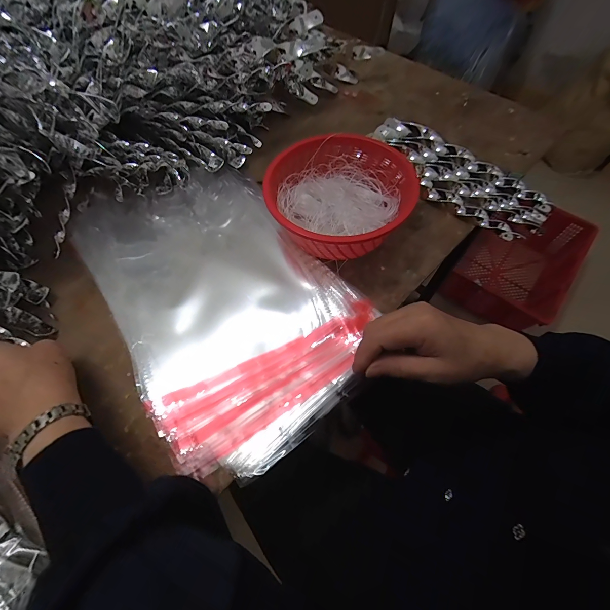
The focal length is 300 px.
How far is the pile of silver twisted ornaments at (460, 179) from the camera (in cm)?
46.2
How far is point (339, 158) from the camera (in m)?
0.352
